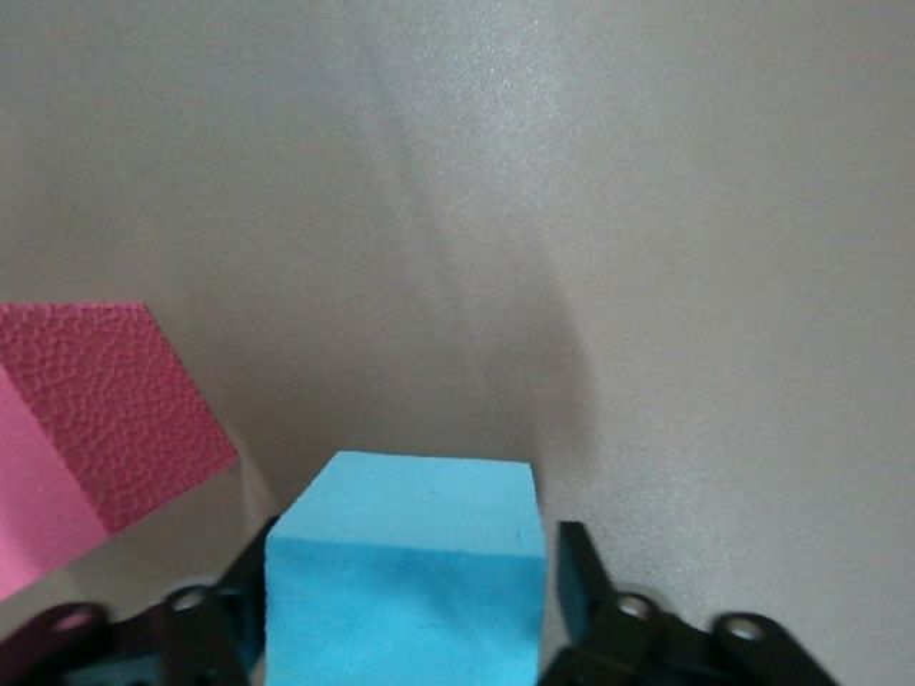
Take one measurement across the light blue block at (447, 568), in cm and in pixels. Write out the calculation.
Real span ≈ 5.9 cm
Edges: (266, 568), (545, 568)
Span in pixels = 545 − 266 = 279 px
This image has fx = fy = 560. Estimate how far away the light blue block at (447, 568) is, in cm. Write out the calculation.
Depth = focal length × real span / span in pixels = 560 × 5.9 / 279 = 11.8 cm
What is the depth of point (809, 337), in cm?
16.6
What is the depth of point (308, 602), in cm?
11.8
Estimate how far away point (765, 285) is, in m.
0.17
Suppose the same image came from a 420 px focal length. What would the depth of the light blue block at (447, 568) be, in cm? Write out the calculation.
Depth = focal length × real span / span in pixels = 420 × 5.9 / 279 = 8.9 cm
